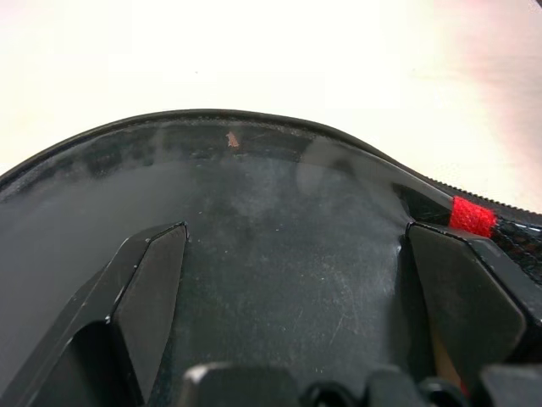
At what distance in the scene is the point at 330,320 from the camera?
0.091 m

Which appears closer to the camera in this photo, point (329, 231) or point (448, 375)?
point (448, 375)

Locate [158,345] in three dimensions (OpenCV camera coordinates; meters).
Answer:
(-0.026, 0.032, 0.077)

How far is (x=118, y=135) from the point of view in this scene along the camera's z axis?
0.130 m

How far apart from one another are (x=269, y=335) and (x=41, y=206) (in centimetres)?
9.6

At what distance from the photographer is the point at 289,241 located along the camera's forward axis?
0.106m

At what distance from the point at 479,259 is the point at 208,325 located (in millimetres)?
69

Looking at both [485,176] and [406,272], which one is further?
[485,176]

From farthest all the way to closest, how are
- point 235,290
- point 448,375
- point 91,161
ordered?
point 91,161, point 235,290, point 448,375

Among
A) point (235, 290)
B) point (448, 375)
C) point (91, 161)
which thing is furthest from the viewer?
point (91, 161)

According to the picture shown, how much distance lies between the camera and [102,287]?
0.207ft

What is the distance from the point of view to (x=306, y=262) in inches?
4.03

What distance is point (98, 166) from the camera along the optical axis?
0.126 metres

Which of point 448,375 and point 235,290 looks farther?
point 235,290

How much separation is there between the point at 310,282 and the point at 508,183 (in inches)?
3.73

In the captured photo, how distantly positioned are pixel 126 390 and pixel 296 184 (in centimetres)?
7.8

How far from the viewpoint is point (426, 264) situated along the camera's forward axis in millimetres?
91

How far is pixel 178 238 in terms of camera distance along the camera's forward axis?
10.0 cm

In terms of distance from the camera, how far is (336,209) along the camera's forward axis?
111mm

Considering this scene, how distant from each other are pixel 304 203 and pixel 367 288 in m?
0.035

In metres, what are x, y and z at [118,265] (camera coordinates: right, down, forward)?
(-0.031, 0.012, 0.068)

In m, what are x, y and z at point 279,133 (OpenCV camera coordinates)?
(0.003, -0.028, 0.126)

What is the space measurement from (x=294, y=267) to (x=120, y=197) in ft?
0.224
